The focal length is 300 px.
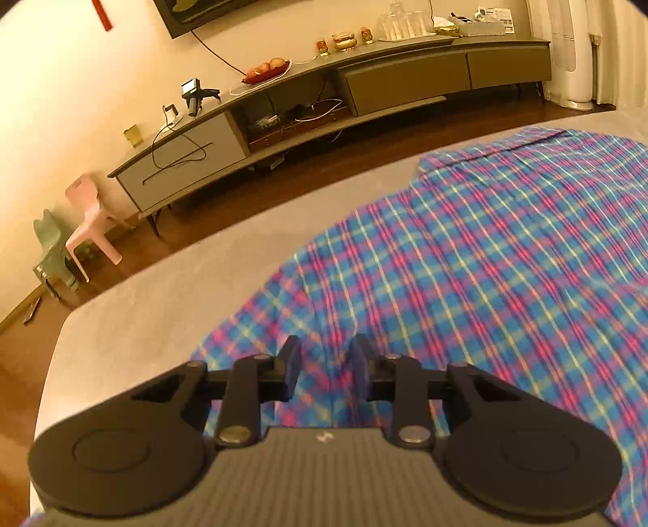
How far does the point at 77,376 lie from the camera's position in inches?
10.05

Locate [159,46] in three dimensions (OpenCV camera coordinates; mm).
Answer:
(-890, -1238, 1093)

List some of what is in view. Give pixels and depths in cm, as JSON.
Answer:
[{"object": "long low cabinet", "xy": [324, 97], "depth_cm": 136.0}]

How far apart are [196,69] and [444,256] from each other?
171.8 centimetres

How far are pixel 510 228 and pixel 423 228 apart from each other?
6.7 cm

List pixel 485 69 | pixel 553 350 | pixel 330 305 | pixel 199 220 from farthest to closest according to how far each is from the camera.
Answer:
pixel 199 220 → pixel 485 69 → pixel 330 305 → pixel 553 350

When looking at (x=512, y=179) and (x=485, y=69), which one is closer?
(x=512, y=179)

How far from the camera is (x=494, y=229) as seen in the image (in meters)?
0.194

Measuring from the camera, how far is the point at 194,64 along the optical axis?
122.9 cm

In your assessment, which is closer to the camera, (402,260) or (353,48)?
(402,260)

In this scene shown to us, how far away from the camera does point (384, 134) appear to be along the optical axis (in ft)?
4.658

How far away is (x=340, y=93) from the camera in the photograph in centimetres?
124.0

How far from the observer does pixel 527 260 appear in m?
0.169

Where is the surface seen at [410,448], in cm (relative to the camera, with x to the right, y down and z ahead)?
(1.9, 3.8, 5.8)

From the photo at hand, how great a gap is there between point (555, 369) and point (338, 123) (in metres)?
1.364

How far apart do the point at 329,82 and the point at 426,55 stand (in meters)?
0.496

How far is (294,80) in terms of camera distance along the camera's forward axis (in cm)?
114.8

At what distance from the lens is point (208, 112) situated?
3.821 ft
